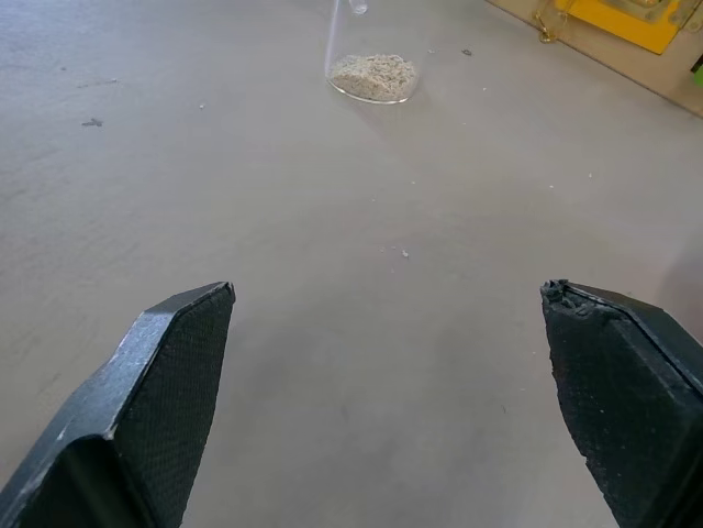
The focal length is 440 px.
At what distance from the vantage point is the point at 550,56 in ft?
1.305

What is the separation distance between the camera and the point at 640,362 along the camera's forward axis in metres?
0.066

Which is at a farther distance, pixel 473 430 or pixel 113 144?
pixel 113 144

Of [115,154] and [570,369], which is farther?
[115,154]

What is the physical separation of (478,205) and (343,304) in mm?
108

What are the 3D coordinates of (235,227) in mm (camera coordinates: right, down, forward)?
(-47, -15, 182)

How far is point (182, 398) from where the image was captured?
7.3 cm

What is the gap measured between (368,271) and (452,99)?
184mm

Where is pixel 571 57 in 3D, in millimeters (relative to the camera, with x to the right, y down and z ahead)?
(211, -194, 404)

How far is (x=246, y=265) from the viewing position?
0.168m

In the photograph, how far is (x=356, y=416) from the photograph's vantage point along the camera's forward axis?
13.4 cm

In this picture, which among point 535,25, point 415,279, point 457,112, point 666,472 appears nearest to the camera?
point 666,472

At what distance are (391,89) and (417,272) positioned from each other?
162 millimetres

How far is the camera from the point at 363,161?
0.779 feet

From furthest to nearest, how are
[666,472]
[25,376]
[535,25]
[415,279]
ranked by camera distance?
[535,25]
[415,279]
[25,376]
[666,472]

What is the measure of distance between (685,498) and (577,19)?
0.438 metres

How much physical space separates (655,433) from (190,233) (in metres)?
0.160

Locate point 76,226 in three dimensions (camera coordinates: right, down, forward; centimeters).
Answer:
(-10.6, -1.5, 16.6)

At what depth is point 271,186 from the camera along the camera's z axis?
20.6 centimetres

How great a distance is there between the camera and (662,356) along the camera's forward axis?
6.5cm

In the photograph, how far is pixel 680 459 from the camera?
60 millimetres

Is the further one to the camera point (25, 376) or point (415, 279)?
point (415, 279)
